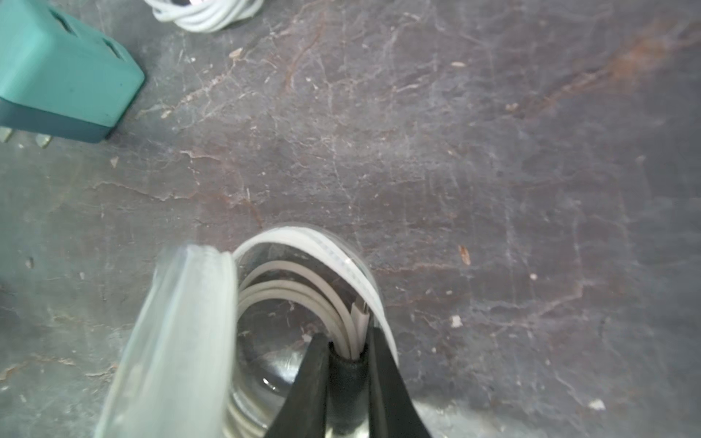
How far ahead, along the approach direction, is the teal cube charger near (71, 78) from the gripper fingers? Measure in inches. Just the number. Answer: 2.0
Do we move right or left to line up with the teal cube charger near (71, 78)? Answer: left
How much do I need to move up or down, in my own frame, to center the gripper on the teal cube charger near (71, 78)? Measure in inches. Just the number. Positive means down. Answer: -3.5
